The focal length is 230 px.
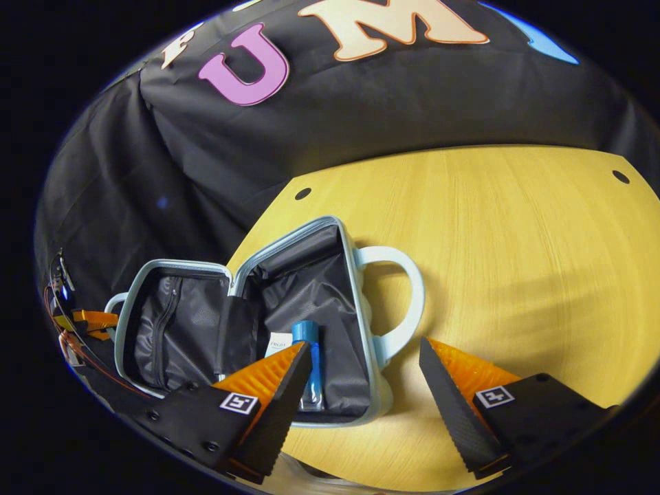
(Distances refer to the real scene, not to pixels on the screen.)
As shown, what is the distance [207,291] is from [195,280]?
0.131 feet

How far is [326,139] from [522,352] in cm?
67.6

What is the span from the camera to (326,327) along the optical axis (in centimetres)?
28.0

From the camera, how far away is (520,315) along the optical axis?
182 mm

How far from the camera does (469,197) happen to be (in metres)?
0.340

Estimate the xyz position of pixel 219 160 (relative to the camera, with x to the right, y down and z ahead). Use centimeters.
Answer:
(-43.9, -37.7, 71.6)

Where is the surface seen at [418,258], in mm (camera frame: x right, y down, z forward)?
(133, 19, 315)

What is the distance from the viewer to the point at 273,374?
0.100 meters

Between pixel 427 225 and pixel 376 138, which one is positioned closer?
pixel 427 225

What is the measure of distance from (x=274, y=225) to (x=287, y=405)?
1.807 feet

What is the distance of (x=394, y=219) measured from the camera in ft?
1.293

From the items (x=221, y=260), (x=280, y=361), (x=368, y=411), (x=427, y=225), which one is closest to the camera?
(x=280, y=361)

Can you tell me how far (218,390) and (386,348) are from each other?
0.183m

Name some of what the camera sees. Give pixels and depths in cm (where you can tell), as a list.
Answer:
- suitcase [364, 302]: 25.0 cm
- table [527, 261]: 21.6 cm
- blue-capped bottle [315, 374]

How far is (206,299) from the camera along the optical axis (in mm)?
363

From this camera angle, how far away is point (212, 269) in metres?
0.379

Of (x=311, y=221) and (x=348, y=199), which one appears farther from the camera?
(x=348, y=199)

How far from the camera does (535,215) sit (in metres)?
0.245
